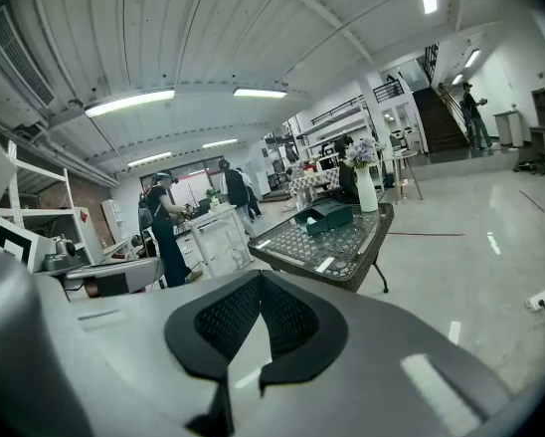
The box seen at [324, 214]: less than 0.4 m from camera?
A) No
B) Yes
Answer: A
If I'm looking through this camera, how far away is the spot at pixel [209, 79]?
A) 1.71 m
B) 2.61 m
Answer: A
Looking at this photo, what's the depth of the spot at pixel [347, 82]?
A) 1.57 m
B) 2.48 m
Answer: B
Would you say the spot at pixel [194, 131] is behind the spot at pixel [241, 158], depth-wise, from the camera's view?
A) Yes
B) No
Answer: B
From the camera, how far is the spot at pixel [213, 68]?
A) 4.91 m
B) 1.50 m
C) 2.71 m
D) 8.90 m
Answer: B
